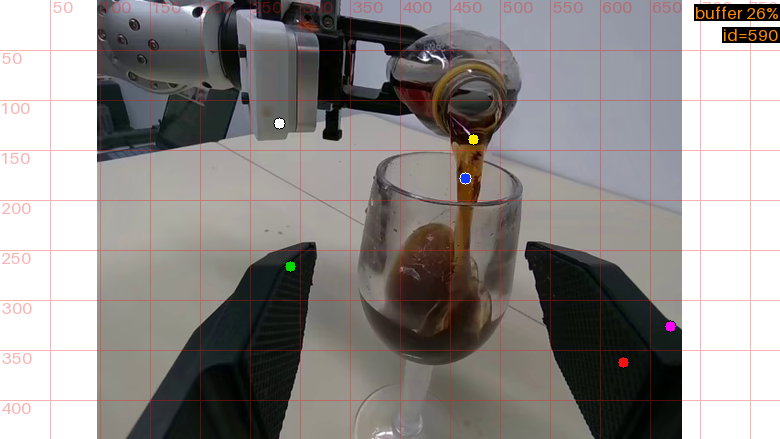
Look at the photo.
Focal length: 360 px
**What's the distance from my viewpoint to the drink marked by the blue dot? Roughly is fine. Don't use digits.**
six inches

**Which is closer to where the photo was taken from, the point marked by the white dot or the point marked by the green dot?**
the point marked by the green dot

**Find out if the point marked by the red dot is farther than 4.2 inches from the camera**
nope

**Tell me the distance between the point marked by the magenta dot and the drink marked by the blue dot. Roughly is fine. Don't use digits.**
four inches

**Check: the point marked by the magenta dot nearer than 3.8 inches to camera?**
yep

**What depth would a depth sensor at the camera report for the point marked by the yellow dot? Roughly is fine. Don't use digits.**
six inches

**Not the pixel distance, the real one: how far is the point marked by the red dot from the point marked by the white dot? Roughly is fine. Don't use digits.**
six inches

